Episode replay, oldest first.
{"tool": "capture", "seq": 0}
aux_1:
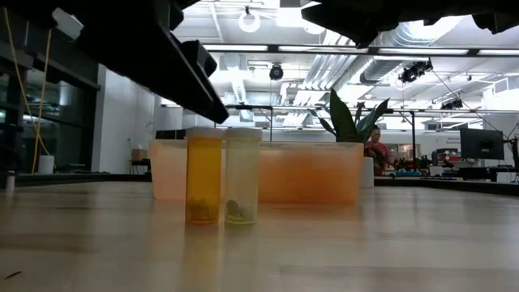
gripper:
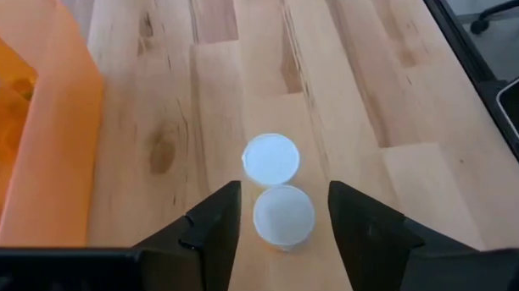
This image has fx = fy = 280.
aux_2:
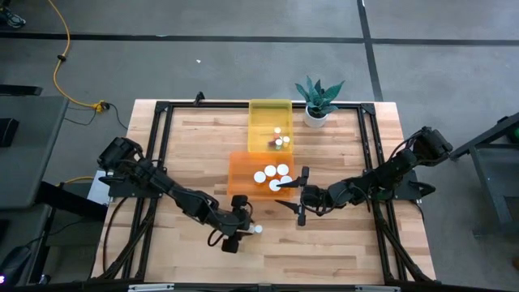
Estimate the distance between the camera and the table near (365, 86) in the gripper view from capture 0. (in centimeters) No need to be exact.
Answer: Approx. 22 cm
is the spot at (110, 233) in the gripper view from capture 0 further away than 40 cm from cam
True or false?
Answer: False
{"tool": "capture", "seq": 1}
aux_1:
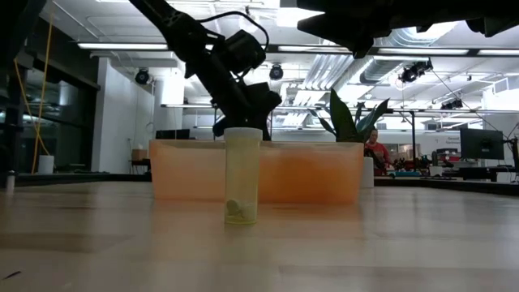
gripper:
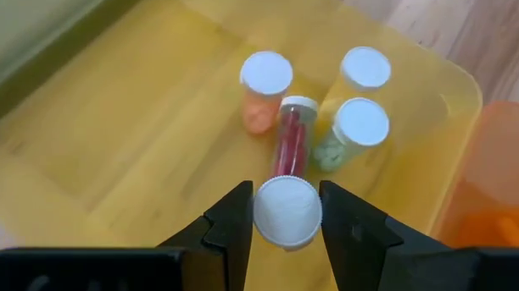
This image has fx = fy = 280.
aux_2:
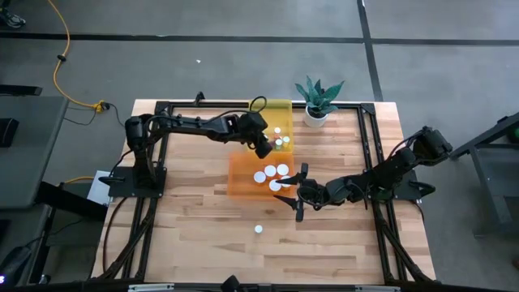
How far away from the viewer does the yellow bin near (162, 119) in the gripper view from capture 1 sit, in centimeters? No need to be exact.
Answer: Approx. 20 cm
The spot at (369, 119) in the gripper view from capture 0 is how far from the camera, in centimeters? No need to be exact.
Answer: Approx. 21 cm
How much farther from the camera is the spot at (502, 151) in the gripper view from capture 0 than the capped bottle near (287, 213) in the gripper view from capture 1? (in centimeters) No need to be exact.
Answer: 10 cm
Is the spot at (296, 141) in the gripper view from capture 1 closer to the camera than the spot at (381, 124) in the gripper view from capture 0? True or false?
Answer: True
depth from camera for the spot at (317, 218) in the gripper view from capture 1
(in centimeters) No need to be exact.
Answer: Approx. 9 cm
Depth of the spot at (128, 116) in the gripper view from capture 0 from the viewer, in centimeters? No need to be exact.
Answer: Approx. 21 cm
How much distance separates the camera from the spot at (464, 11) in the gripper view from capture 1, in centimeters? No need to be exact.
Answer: Approx. 25 cm
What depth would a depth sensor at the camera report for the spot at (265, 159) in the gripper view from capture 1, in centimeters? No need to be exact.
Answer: Approx. 19 cm
